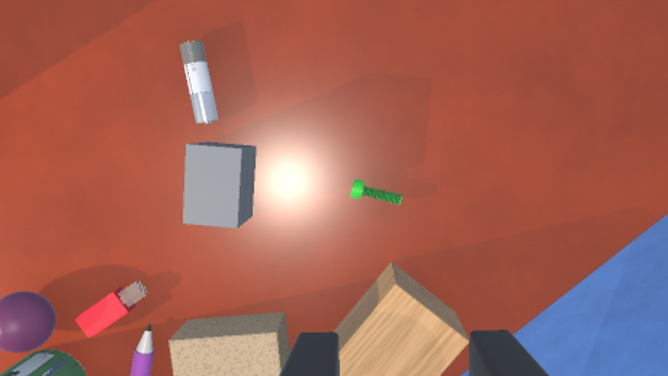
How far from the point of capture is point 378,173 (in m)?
0.38

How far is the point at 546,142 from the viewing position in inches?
14.47

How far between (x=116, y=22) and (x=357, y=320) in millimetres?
244

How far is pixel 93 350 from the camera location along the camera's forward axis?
0.40 metres

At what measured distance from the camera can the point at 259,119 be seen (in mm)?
376

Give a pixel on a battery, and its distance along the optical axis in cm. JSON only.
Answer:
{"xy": [199, 82], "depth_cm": 36.1}

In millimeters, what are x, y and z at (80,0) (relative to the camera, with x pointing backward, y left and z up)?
(-374, 161, 119)

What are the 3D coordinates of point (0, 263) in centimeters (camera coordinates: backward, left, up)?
(-39.5, 22.7, -5.2)

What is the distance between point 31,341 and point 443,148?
0.957ft

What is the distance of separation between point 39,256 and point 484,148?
0.31m

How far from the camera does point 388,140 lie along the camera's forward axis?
1.223ft

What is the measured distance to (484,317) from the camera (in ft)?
1.25

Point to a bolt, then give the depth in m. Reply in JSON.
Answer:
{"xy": [376, 193], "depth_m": 0.367}

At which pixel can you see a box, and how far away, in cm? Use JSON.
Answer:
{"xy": [228, 357], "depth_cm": 35.1}

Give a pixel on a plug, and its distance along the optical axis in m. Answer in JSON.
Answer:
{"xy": [111, 308], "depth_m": 0.380}

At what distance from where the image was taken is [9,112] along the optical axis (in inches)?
15.12

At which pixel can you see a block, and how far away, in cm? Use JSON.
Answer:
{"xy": [394, 350], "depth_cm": 33.0}

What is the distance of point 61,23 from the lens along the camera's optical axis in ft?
1.23
